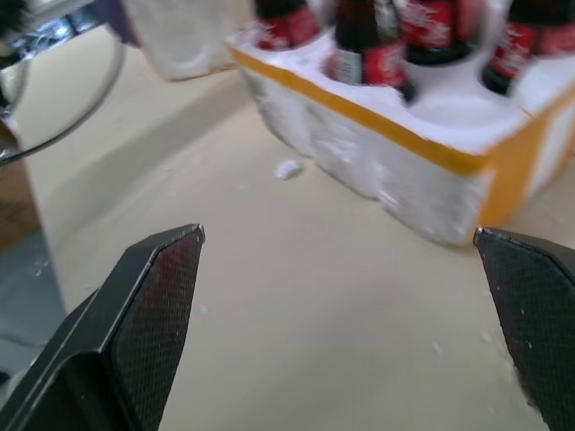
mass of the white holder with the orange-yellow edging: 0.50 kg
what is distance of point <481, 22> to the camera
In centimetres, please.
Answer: 28.7 centimeters
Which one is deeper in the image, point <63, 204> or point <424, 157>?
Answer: point <63, 204>
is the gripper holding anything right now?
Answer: No, there's nothing between its fingers.
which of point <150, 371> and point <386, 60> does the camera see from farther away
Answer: point <386, 60>
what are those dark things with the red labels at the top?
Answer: They look like small dark bottles with red labels.
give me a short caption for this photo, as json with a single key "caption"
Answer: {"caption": "An open gripper over a beige table, facing a white foam holder of red-labelled bottles"}
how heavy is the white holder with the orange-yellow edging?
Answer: It has a mass of 0.50 kg.
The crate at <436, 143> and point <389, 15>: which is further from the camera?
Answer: point <389, 15>
